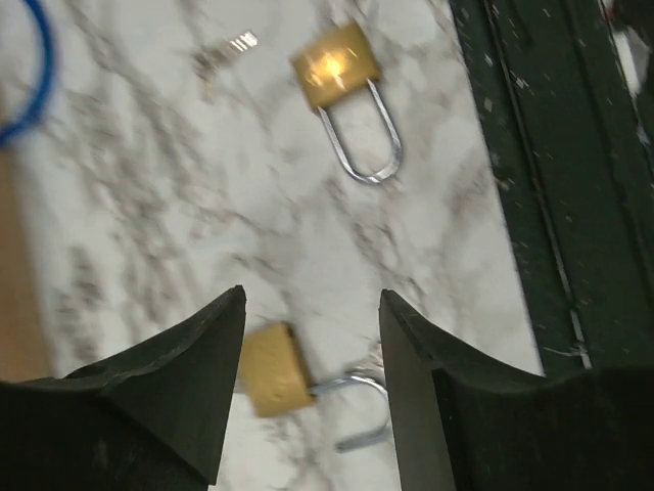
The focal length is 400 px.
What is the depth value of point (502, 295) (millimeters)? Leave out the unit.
278

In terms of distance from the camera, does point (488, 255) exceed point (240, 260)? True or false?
False

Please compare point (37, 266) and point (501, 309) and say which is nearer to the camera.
point (501, 309)

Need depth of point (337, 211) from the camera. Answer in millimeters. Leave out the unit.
316

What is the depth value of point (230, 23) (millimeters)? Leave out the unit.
344

